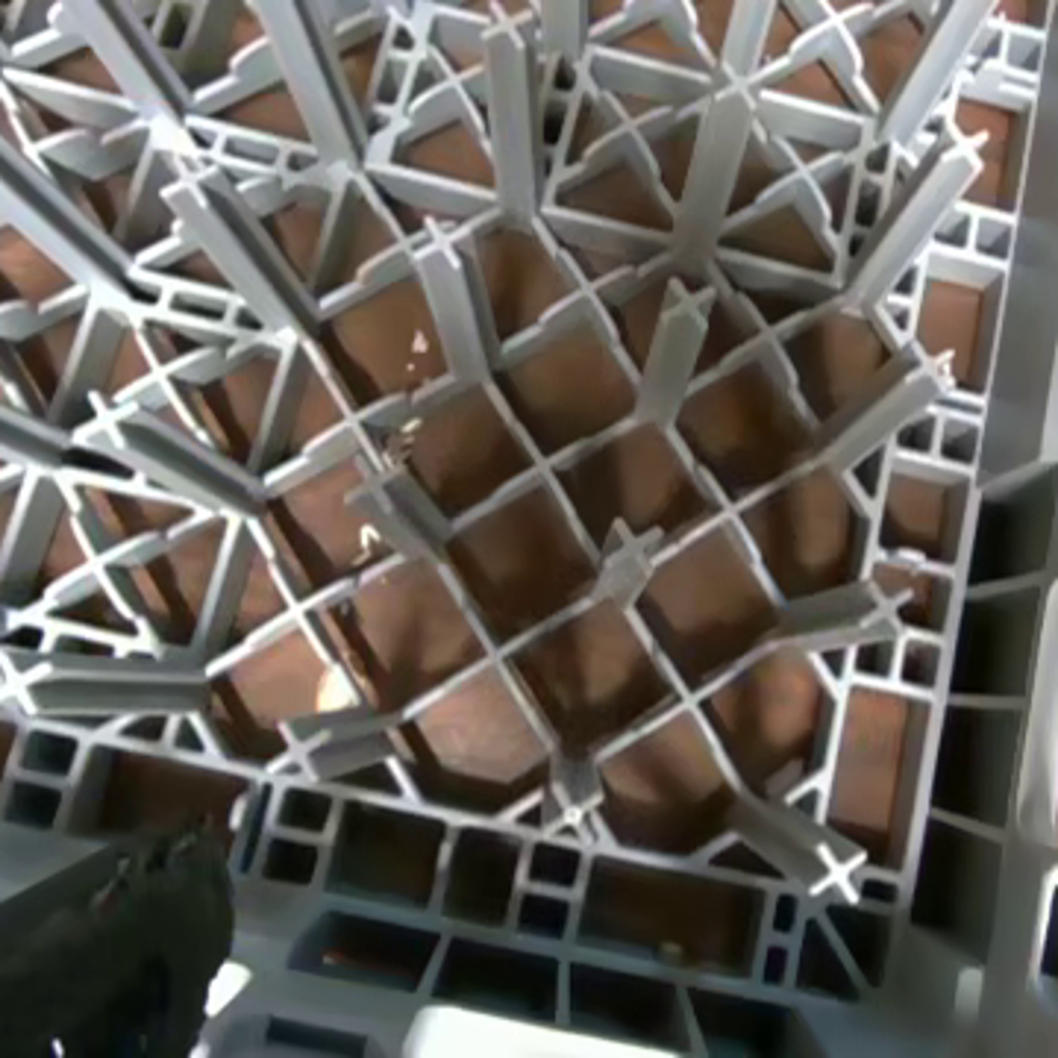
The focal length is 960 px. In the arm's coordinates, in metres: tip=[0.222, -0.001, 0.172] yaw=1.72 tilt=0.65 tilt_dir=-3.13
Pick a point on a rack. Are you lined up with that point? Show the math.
Rack: pixel (589, 530)
Spot straight below the gripper: (586, 768)
Gap right in the image: about 0.000 m
Gap up in the image: about 0.067 m
Image right, in the arm's axes = (cos(yaw), sin(yaw)) = (cos(1.72), sin(1.72)) = (-0.149, 0.989)
Image up, in the arm's axes = (-sin(yaw), cos(yaw)) = (-0.989, -0.149)
Move = gap right * image right + gap up * image up = 0.000 * (-0.149, 0.989) + 0.067 * (-0.989, -0.149) = (-0.066, -0.010) m
New position = tip + move = (0.222, -0.001) + (-0.066, -0.010) = (0.156, -0.011) m
Length of the move = sqrt((-0.066)^2 + (-0.010)^2) = 0.067 m
Lined up (within 0.02 m)? 0.067 >= 0.02, so no
